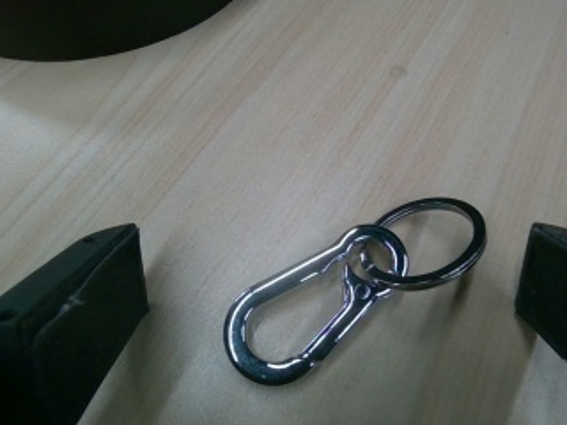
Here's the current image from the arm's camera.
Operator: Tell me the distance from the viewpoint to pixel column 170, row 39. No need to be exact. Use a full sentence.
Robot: The range from the camera to pixel column 170, row 39 is 14 centimetres.
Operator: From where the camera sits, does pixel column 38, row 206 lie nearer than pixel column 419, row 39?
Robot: Yes.
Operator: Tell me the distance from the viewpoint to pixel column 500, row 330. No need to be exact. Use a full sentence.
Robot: Measured from the camera, pixel column 500, row 330 is 9 centimetres away.
